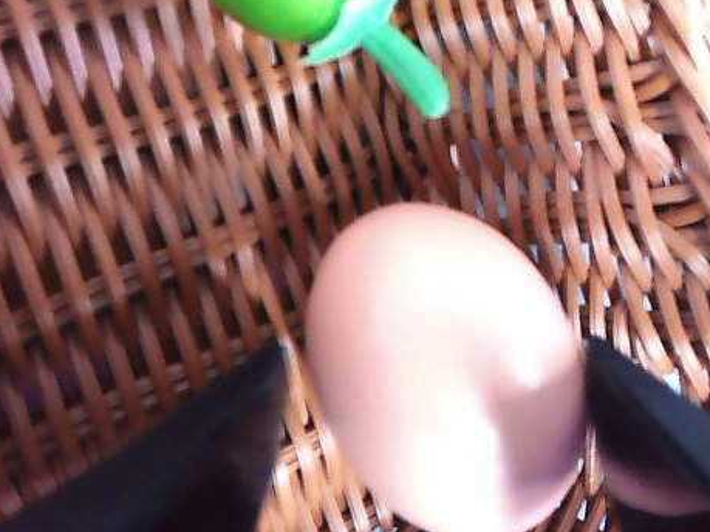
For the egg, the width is 4.3 centimetres.
